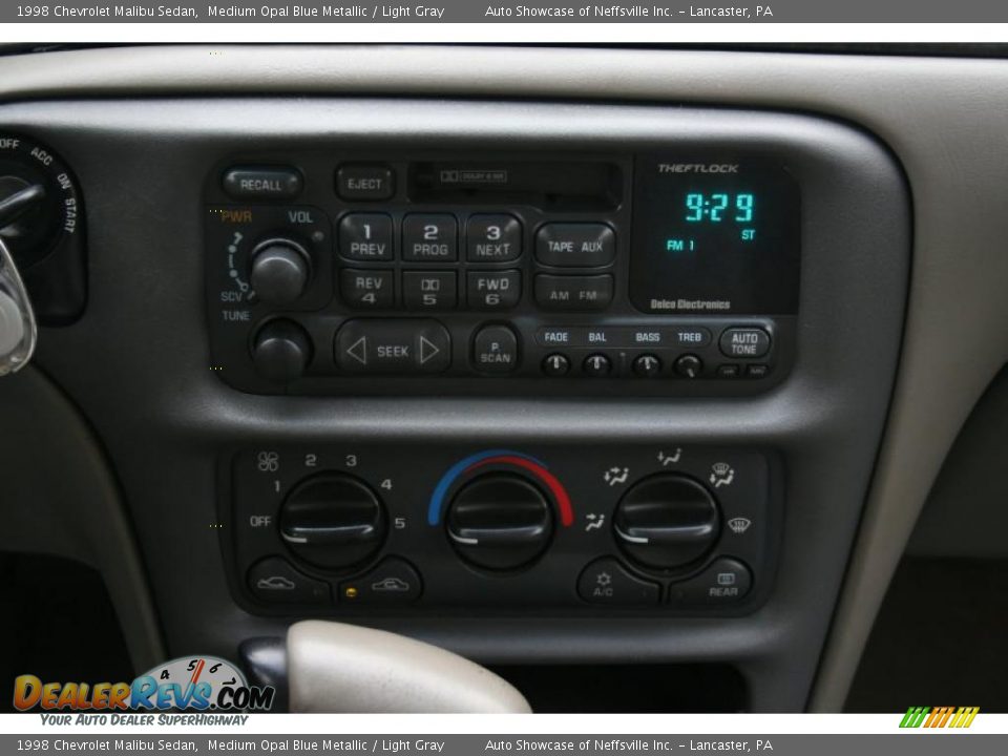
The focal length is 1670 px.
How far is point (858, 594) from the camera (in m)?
0.675
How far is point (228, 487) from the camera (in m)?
0.646
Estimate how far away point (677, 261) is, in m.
0.617
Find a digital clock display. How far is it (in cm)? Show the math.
Location: (714, 237)
Edges: (634, 218), (798, 256)
Apparent span = √((798 - 634)² + (256 - 218)²) = 168 px
True span ≈ 6.2 cm
Depth = focal length × true span / apparent span = 1670 × 6.2 / 168 = 61.6 cm
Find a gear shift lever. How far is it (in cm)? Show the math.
Location: (381, 673)
Edges: (243, 654), (524, 698)
Apparent span = √((524 - 243)² + (698 - 654)²) = 284 px
True span ≈ 9.7 cm
Depth = focal length × true span / apparent span = 1670 × 9.7 / 284 = 57.0 cm
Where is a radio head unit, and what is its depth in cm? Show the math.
Location: (503, 274)
Edges: (209, 270), (797, 274)
Apparent span = √((797 - 209)² + (274 - 270)²) = 588 px
True span ≈ 21.6 cm
Depth = focal length × true span / apparent span = 1670 × 21.6 / 588 = 61.3 cm
